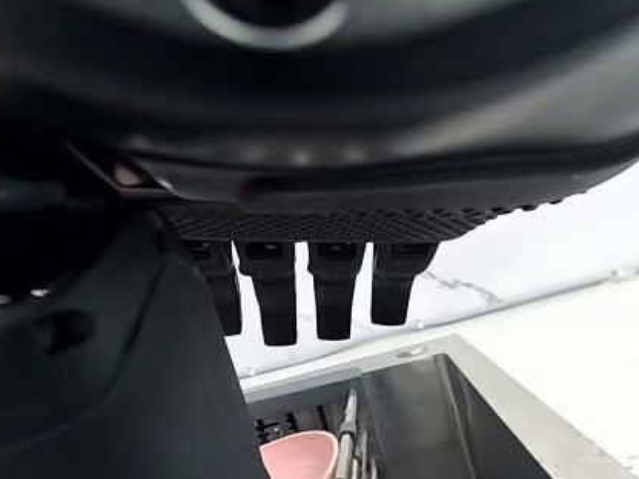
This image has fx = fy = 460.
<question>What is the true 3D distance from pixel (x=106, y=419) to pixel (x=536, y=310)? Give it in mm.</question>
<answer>Roughly 518 millimeters</answer>
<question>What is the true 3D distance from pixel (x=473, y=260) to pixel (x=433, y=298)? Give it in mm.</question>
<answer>Roughly 66 millimeters</answer>
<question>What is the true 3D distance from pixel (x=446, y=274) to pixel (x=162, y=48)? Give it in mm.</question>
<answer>Roughly 542 millimeters</answer>
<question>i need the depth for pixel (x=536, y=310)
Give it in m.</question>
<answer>Roughly 0.50 meters</answer>
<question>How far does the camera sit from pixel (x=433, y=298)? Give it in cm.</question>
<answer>Roughly 56 centimeters</answer>
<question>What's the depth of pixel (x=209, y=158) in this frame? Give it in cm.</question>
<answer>Roughly 6 centimeters</answer>
